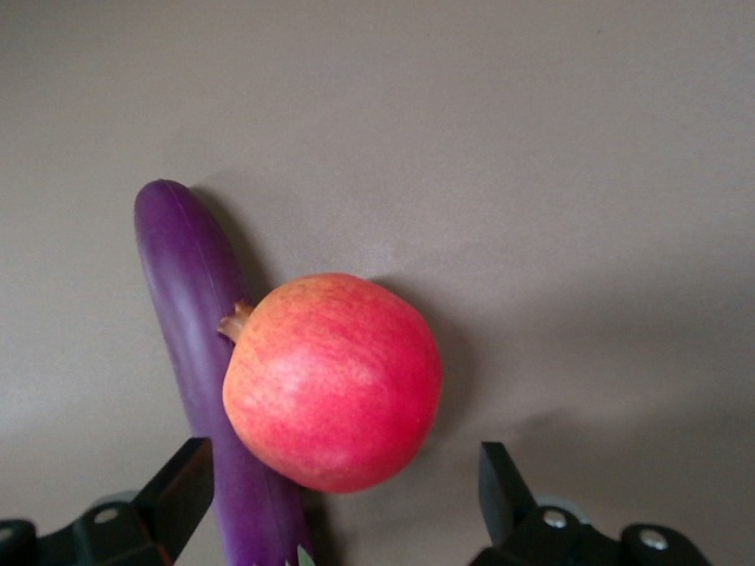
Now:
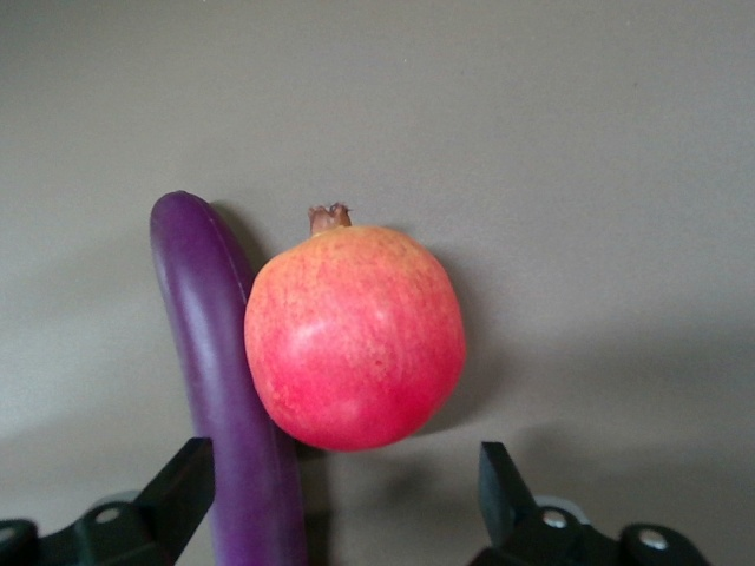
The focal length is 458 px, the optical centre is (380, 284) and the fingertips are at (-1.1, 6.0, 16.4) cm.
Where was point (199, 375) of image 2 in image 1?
[192, 371]
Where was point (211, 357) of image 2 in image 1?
[202, 350]
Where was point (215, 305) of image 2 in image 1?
[201, 295]
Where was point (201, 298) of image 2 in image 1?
[187, 289]
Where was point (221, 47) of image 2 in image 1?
[189, 28]
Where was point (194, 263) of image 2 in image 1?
[177, 253]
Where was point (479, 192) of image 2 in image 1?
[454, 153]
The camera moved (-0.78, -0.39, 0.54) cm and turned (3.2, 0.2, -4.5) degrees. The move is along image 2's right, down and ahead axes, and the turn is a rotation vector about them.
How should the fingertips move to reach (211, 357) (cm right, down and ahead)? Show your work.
Same point in image 1: (202, 350)
Lens distortion: too large to triangulate
Depth ≈ 18.1 cm
Right of the camera = (x − centre x) × depth / focal length = (211 − 380) × 18.1 / 458 = -6.7 cm
Down from the camera = (y − centre y) × depth / focal length = (357 − 284) × 18.1 / 458 = 2.9 cm
From the fingertips = (right, down, depth) − fingertips = (-6.7, 2.9, 18.1) − (-1.1, 6.0, 16.4) = (-5.6, -3.1, 1.7) cm
If I closed now, would that point be between the fingertips? no
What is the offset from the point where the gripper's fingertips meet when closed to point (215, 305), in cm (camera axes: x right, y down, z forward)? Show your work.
Same point in image 1: (201, 295)
Lens distortion: small, but the parallax is too slight for a reliable depth
Depth ≈ 18.6 cm
Right of the camera = (x − centre x) × depth / focal length = (215 − 380) × 18.6 / 458 = -6.7 cm
Down from the camera = (y − centre y) × depth / focal length = (305 − 284) × 18.6 / 458 = 0.9 cm
From the fingertips = (right, down, depth) − fingertips = (-6.7, 0.9, 18.6) − (-1.1, 6.0, 16.4) = (-5.6, -5.1, 2.2) cm
If I closed now, would that point be between the fingertips? no
